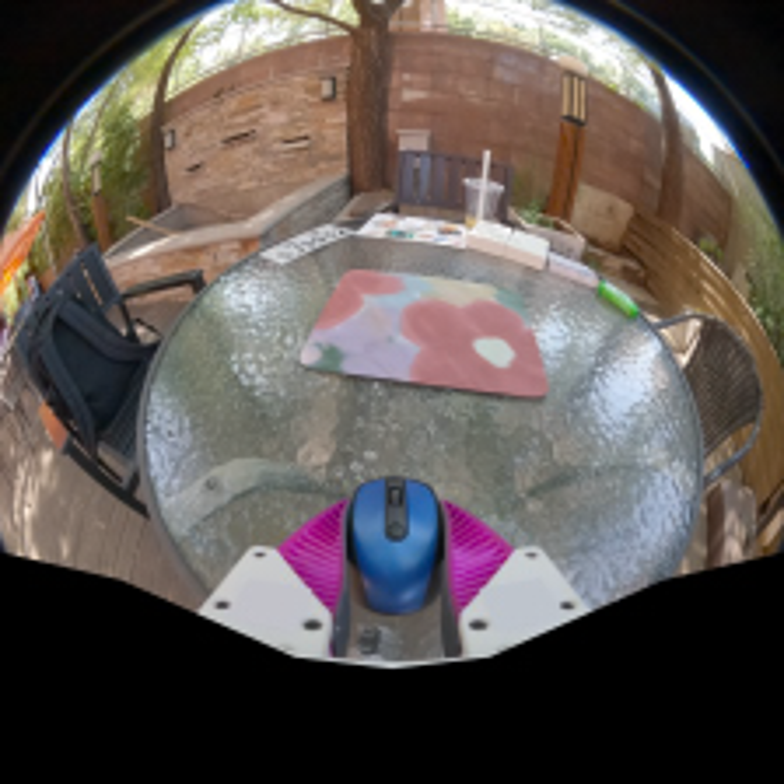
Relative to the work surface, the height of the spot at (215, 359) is zero centimetres.
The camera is twenty-one centimetres above the work surface.
